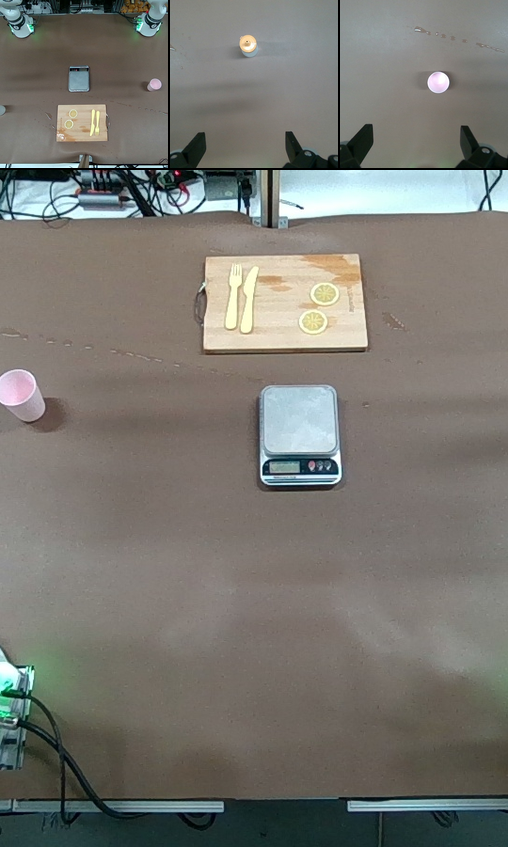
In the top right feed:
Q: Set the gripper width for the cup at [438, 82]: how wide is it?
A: 85 mm
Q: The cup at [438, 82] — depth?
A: 600 mm
